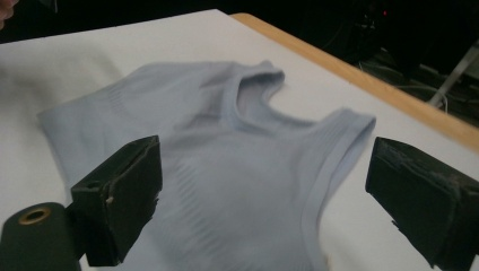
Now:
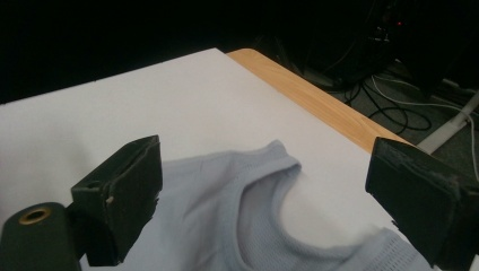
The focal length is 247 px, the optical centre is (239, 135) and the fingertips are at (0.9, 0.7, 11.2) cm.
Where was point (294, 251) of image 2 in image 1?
[278, 119]
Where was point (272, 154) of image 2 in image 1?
[262, 66]
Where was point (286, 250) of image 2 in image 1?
[272, 118]
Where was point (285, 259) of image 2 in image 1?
[271, 122]
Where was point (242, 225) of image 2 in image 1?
[240, 104]
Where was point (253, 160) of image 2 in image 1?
[248, 67]
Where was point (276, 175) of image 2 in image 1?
[264, 82]
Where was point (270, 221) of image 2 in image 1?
[261, 104]
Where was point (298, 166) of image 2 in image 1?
[282, 75]
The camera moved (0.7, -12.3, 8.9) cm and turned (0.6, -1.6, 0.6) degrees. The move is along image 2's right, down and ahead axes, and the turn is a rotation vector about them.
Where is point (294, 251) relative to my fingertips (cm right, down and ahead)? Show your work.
In image 1: (278, 119)
Lens distortion: small
With the camera's turn undone = (278, 119) rotated by (-0.6, 1.6, -0.6) degrees = (285, 121)
Parallax in y = 121 − 251 = -130 px
Pixels from centre = 121 − 135 = -14 px
Depth = (focal length × move down − pixels from centre × move ahead) / parallax = (247 × (-12.3) − (-14) × 8.9) / (-130) = (-3038.1 − (-124.6)) / (-130) = -2913.5 / (-130) = 22.4 cm
Right of the camera ≈ 5.1 cm
Down from the camera ≈ 10.7 cm
From the fingertips = (right, down, depth) − fingertips = (5.1, 10.7, 22.4) − (0.9, 0.7, 11.2) = (4.2, 10.0, 11.2) cm
Between the fingers? no
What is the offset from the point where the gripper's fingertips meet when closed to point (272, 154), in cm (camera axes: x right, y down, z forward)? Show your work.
In image 1: (262, 66)
Lens distortion: small
With the camera's turn undone = (262, 66) rotated by (-0.6, 1.6, -0.6) degrees = (268, 68)
Parallax in y = 68 − 154 = -86 px
Pixels from centre = 68 − 135 = -67 px
Depth = (focal length × move down − pixels from centre × move ahead) / parallax = (247 × (-12.3) − (-67) × 8.9) / (-86) = (-3038.1 − (-596.3)) / (-86) = -2441.8 / (-86) = 28.4 cm
Right of the camera ≈ 3.9 cm
Down from the camera ≈ 2.3 cm
From the fingertips = (right, down, depth) − fingertips = (3.9, 2.3, 28.4) − (0.9, 0.7, 11.2) = (3.0, 1.6, 17.2) cm
Between the fingers? no
